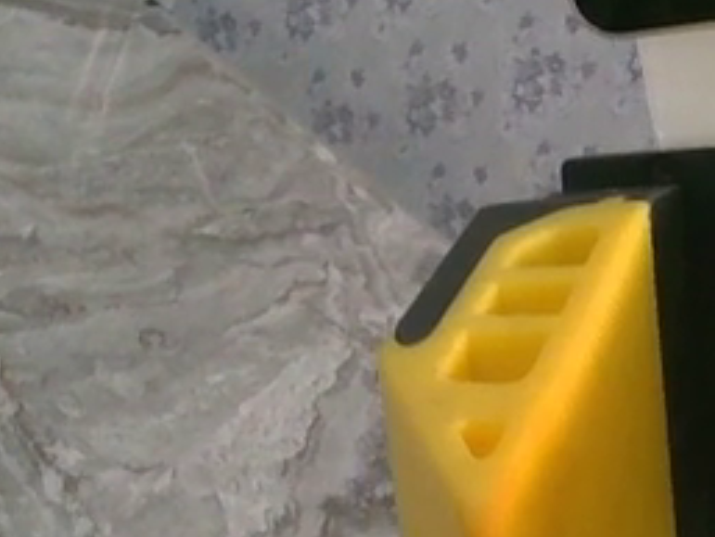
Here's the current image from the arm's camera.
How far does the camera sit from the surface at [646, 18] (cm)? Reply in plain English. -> Measured from the camera, the surface at [646, 18] is 15.6 cm away.
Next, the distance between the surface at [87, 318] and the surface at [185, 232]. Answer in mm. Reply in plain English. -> A straight line from the surface at [87, 318] to the surface at [185, 232] would be 94 mm long.
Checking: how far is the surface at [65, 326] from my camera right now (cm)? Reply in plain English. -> In camera coordinates, the surface at [65, 326] has a depth of 53.1 cm.
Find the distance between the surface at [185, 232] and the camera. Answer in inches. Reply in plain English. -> Along the camera's viewing axis, the surface at [185, 232] is 24.4 in out.
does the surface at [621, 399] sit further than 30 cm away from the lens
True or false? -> False
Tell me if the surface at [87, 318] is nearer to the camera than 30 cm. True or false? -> False
